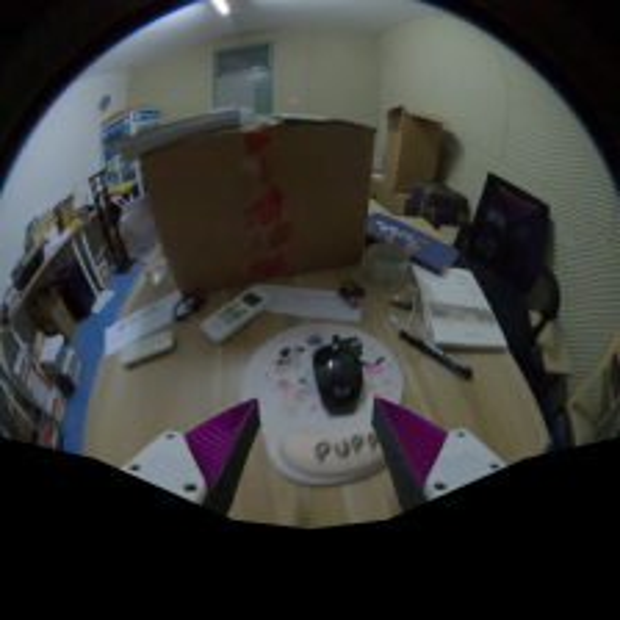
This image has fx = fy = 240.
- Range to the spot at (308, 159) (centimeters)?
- 35.5 centimeters
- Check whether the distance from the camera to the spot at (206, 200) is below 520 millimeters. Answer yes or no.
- yes
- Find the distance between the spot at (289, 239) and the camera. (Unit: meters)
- 0.455 meters
